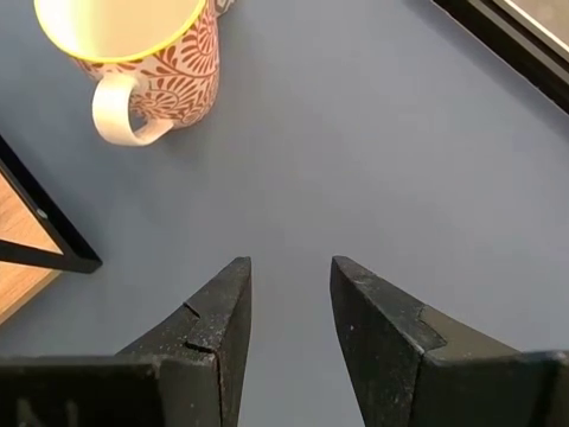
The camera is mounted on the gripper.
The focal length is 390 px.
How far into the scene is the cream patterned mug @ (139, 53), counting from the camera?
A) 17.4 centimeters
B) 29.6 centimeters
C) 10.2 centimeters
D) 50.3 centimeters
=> A
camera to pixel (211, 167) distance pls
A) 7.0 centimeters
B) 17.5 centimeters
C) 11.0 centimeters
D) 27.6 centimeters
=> D
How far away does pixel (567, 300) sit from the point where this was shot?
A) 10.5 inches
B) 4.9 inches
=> A
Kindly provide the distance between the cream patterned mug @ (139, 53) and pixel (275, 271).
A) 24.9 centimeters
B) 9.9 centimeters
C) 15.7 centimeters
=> C
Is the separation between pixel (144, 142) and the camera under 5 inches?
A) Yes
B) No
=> B
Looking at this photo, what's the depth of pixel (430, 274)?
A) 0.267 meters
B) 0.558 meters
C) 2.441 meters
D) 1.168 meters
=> A
